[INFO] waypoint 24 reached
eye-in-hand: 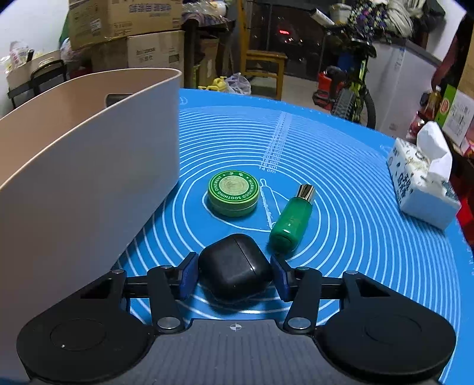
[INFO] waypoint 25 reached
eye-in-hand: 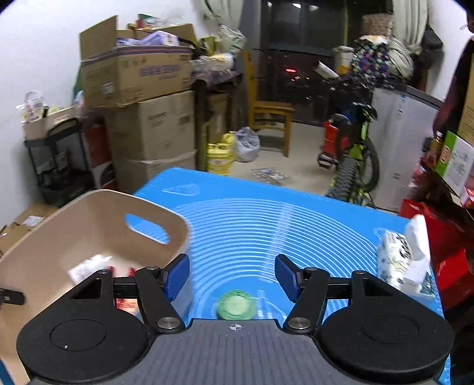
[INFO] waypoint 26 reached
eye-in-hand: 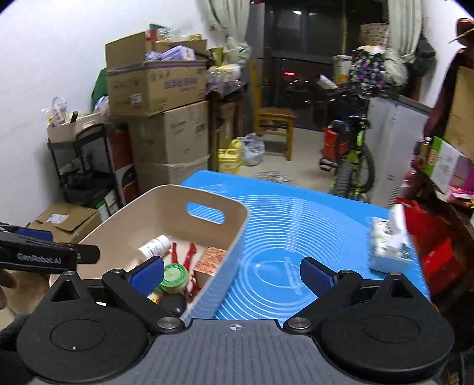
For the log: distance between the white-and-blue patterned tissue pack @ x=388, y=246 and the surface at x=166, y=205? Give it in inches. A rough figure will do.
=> about 17 inches
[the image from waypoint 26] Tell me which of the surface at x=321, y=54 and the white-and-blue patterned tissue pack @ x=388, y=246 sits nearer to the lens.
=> the white-and-blue patterned tissue pack @ x=388, y=246
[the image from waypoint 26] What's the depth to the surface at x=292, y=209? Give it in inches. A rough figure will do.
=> about 22 inches
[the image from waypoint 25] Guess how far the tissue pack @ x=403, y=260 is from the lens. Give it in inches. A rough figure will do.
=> about 10 inches
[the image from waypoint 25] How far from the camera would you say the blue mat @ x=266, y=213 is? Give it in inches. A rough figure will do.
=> about 17 inches
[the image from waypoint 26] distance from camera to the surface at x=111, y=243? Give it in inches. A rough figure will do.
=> about 13 inches
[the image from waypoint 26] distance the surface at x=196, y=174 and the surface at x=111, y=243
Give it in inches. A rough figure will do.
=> about 17 inches
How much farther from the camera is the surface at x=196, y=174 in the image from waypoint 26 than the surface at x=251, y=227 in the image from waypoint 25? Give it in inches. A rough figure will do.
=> 12 inches
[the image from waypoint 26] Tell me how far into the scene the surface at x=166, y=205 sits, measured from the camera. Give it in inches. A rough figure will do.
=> about 16 inches
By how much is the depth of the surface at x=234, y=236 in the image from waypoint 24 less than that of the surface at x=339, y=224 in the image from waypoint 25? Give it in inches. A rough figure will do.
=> 11 inches
